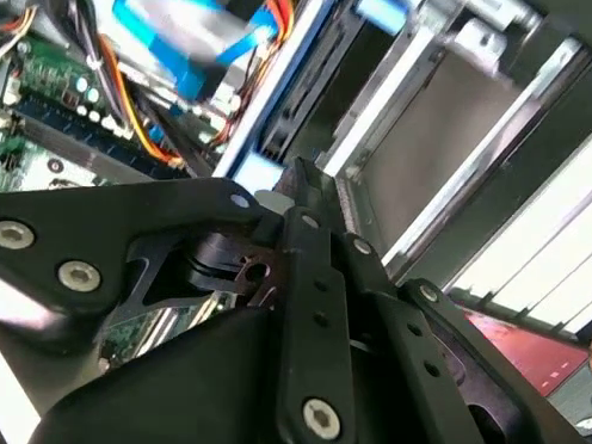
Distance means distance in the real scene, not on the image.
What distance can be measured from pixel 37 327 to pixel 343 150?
0.466 feet

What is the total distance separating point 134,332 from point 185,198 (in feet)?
1.150

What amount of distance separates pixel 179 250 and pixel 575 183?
357 millimetres

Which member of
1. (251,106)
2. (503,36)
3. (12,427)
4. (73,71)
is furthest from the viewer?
(73,71)

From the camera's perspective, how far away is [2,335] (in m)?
0.068

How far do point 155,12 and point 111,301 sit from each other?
0.935 ft

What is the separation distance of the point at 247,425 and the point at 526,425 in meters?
0.062

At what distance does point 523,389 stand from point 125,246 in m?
0.089

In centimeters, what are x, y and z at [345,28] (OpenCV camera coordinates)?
(1.8, -6.9, 16.9)

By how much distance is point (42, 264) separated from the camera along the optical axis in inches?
2.76

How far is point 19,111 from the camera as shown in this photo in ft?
0.968

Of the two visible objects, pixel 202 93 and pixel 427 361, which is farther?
pixel 202 93

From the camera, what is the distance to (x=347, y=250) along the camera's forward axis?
5.03 inches

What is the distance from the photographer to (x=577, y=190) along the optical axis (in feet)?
1.226

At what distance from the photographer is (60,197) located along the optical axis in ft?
0.279

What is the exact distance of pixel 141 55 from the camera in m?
0.318

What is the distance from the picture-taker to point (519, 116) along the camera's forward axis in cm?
17.0

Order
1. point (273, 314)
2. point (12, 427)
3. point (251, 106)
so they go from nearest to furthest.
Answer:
point (12, 427) < point (273, 314) < point (251, 106)

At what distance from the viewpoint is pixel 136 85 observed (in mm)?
271

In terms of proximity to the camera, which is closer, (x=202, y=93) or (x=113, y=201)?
(x=113, y=201)

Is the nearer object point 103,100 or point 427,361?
point 427,361

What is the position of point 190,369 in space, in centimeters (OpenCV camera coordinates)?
(-1.6, 2.3, 7.2)

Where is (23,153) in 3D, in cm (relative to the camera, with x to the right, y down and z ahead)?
(-20.1, -5.0, 33.6)
